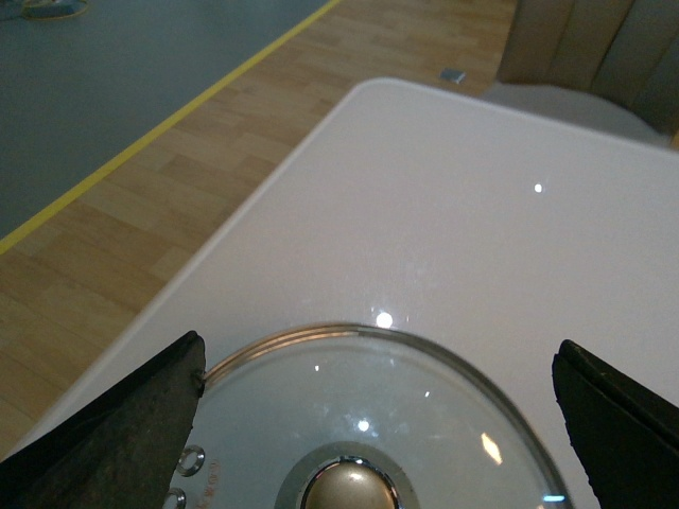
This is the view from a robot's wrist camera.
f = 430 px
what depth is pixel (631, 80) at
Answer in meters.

1.014 m.

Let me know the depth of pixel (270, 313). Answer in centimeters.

30.6 cm.

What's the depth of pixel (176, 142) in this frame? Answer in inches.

64.4 in.

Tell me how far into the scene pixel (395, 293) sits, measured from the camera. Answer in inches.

12.6 in.

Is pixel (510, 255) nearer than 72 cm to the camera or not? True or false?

True.

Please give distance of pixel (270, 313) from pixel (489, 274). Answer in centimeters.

17.4 cm.

